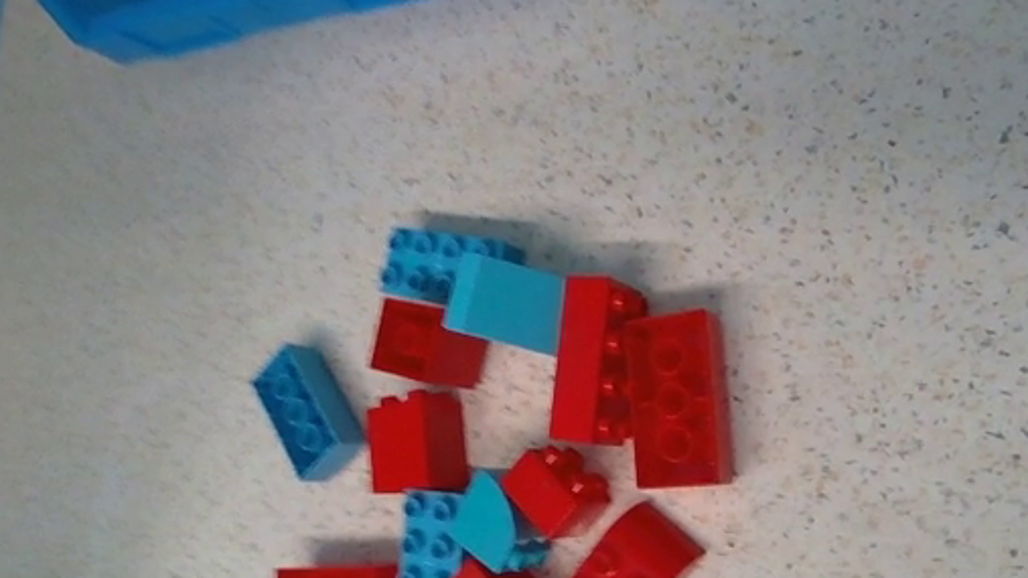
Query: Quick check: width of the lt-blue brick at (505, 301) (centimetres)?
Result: 3
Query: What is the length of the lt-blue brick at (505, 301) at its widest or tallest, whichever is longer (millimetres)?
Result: 44
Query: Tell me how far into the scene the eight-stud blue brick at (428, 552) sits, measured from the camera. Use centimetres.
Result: 34
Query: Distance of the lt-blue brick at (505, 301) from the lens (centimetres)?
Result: 32
